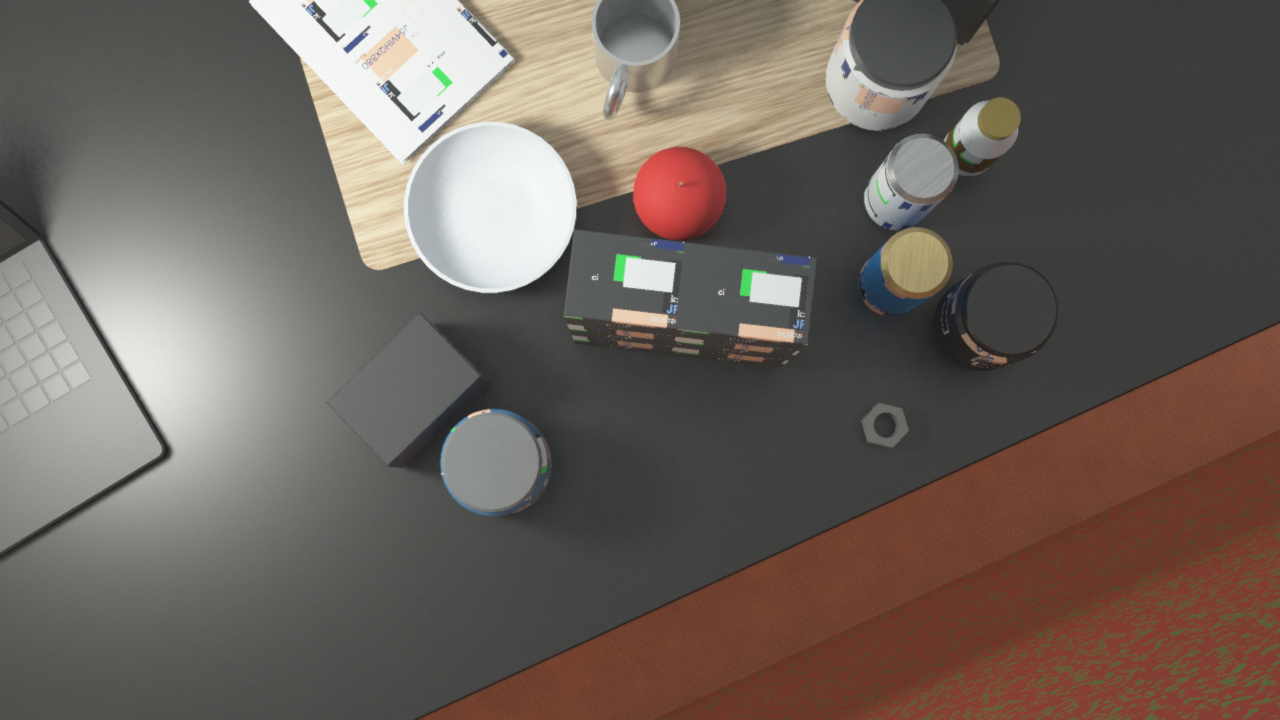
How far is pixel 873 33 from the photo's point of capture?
1240mm

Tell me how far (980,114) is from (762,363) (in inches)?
10.17

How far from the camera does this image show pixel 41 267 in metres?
1.357

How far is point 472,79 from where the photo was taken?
4.489ft

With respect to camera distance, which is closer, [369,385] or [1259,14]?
[369,385]

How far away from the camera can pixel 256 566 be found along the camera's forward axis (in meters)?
1.351

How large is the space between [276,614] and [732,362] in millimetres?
420

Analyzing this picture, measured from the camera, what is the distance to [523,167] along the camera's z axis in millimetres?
1366

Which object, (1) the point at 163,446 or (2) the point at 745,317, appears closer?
(2) the point at 745,317

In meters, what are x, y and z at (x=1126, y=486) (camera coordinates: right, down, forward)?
(0.642, 0.167, 2.216)

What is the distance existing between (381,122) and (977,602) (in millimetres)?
951

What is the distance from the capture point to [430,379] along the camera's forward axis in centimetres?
128.0

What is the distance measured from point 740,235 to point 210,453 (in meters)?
0.465

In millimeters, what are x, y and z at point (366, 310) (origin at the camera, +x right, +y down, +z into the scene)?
(-223, -40, 1367)

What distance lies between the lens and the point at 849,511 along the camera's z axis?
1.355 m

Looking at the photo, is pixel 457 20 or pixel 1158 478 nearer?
pixel 457 20

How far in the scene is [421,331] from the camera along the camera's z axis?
128.2cm
